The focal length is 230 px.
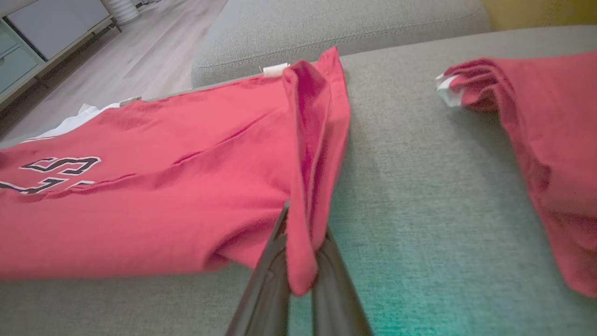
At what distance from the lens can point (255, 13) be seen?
441 millimetres

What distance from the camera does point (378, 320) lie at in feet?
0.310

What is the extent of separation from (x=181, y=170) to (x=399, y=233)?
0.136m

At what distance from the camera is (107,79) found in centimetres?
149.4

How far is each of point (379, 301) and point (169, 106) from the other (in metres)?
0.256

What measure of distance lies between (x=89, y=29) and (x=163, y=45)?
3.185 feet

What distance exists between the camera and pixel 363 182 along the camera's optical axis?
0.441ft

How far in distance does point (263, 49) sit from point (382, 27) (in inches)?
7.72

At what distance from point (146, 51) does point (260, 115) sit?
2.041m

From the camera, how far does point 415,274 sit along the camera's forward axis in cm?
10.2

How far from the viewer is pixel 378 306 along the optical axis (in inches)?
3.83

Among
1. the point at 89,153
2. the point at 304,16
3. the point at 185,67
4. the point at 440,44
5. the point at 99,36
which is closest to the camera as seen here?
the point at 89,153

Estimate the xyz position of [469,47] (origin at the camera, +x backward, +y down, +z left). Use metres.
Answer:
(-0.221, -0.138, -0.170)

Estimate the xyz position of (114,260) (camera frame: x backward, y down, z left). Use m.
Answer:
(-0.111, 0.037, 0.091)

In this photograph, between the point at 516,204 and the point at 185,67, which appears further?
the point at 185,67

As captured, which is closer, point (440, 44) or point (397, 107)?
point (397, 107)

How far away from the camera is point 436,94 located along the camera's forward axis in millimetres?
171

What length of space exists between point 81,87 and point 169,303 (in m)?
2.143

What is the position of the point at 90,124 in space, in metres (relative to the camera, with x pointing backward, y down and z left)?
(-0.245, -0.068, 0.229)

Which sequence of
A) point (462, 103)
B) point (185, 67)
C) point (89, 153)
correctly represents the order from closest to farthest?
point (462, 103) < point (89, 153) < point (185, 67)

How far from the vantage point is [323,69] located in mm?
218

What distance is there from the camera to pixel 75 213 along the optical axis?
0.448 feet

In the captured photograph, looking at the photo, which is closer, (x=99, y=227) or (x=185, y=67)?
(x=99, y=227)
